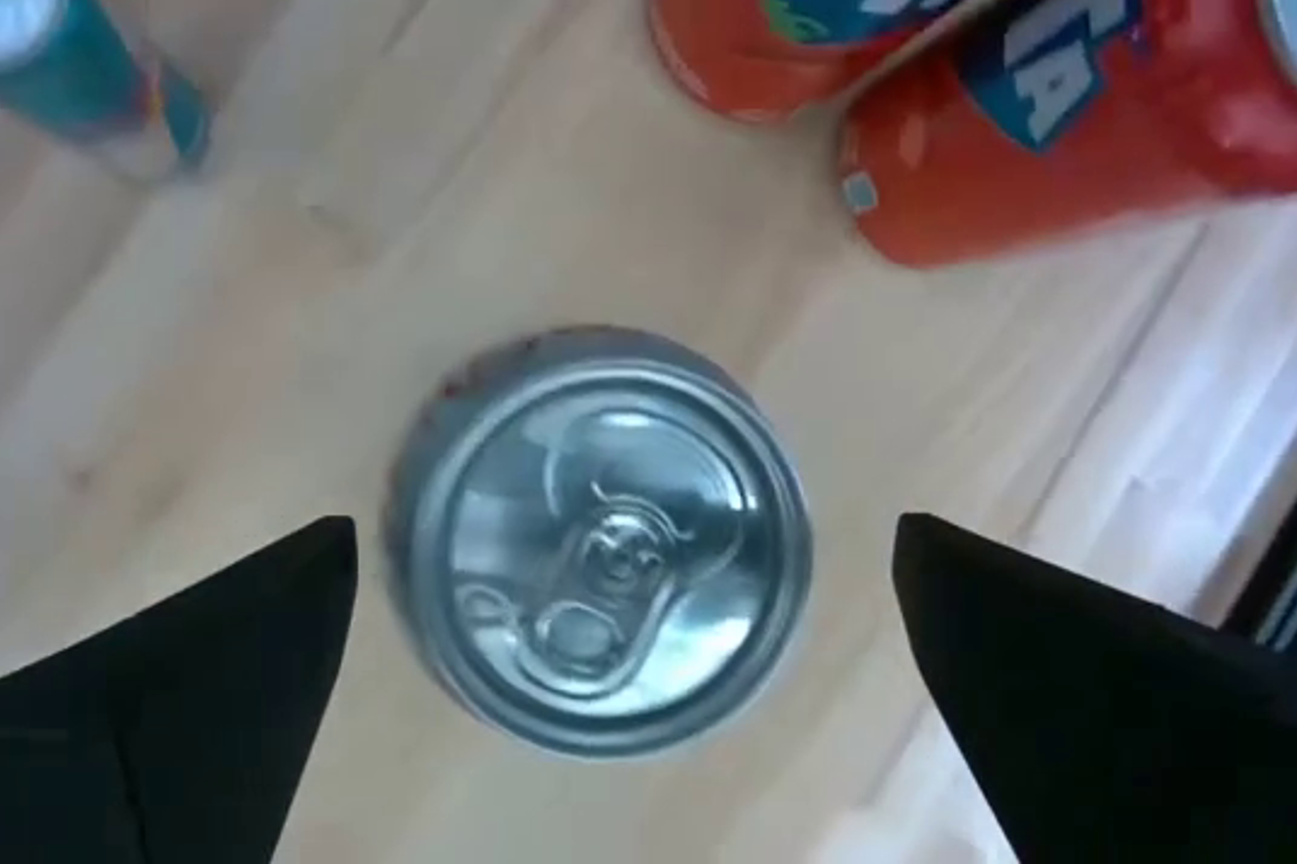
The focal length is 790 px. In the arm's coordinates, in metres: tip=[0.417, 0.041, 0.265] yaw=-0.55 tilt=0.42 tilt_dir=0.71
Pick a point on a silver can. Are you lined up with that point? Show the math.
Silver can: pixel (603, 574)
Spot straight below the gripper: (571, 515)
Error right in the image ≈ 0.008 m
Error up in the image ≈ -0.014 m
Image right, in the arm's axes = (cos(yaw), sin(yaw)) = (cos(-0.55), sin(-0.55)) = (0.853, -0.523)
Image up, in the arm's axes = (-sin(yaw), cos(yaw)) = (0.523, 0.853)
Move = error right · image right + error up · image up = 0.008 · (0.853, -0.523) + (-0.014) · (0.523, 0.853) = (0.000, -0.016) m
Target = tip + move = (0.417, 0.041) + (0.000, -0.016) = (0.417, 0.025) m
Length of the move = √(0.000² + (-0.016)²) = 0.016 m
Lined up (within 0.02 m)? 0.016 < 0.02, so yes
